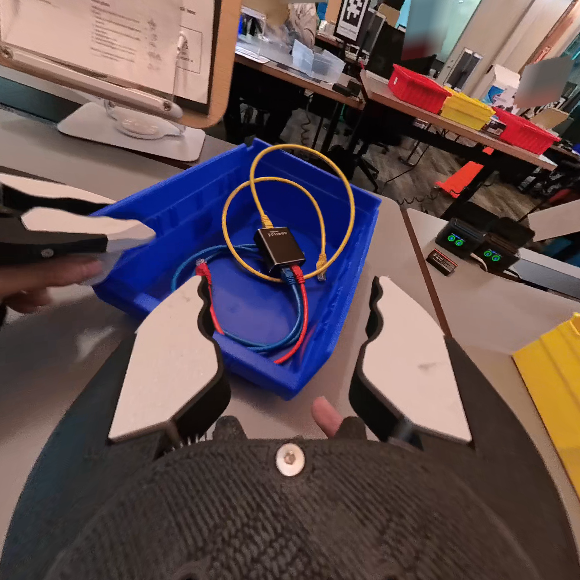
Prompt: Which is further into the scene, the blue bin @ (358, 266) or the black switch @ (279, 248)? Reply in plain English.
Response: Checking the blue bin @ (358, 266) against the black switch @ (279, 248), the farther from the camera turns out to be the black switch.

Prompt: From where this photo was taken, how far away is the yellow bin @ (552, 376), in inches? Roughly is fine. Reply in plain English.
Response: The camera is separated from the yellow bin @ (552, 376) by 13 in.

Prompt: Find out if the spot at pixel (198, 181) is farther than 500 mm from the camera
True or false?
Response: False.

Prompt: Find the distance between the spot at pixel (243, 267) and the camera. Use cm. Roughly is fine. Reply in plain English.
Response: From the lens, the spot at pixel (243, 267) is about 33 cm away.

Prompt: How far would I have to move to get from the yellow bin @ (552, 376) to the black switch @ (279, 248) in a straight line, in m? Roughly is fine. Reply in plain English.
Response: The distance separating the yellow bin @ (552, 376) and the black switch @ (279, 248) is roughly 0.40 m.

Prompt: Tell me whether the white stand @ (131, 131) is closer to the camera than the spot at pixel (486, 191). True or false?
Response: True.

